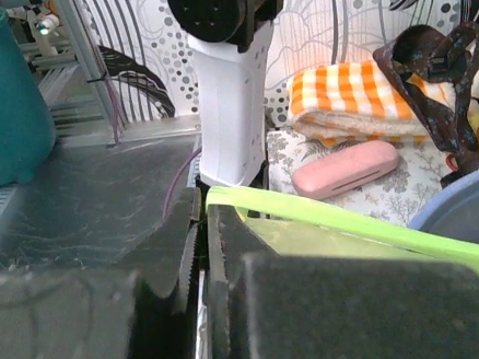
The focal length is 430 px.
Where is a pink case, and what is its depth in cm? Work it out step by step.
Position in the image: (340, 166)
Opposite edges: (295, 190), (396, 150)
Span in the image = √((396 - 295)² + (190 - 150)²) = 109 px
Real span ≈ 16.5 cm
Distance = focal length · real span / span in the image = 430 · 16.5 / 109 = 65.1 cm
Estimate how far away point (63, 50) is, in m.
1.276
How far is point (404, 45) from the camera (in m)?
0.703
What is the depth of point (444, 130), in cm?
60.9
